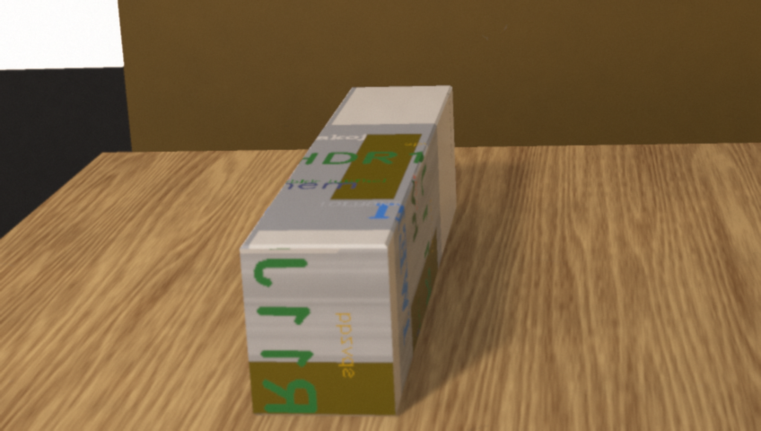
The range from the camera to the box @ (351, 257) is 0.37m.
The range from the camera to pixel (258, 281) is 0.38m.
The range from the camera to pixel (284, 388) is 0.38m.
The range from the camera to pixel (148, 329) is 0.45m.
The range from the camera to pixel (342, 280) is 0.37m.
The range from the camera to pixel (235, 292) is 0.48m.
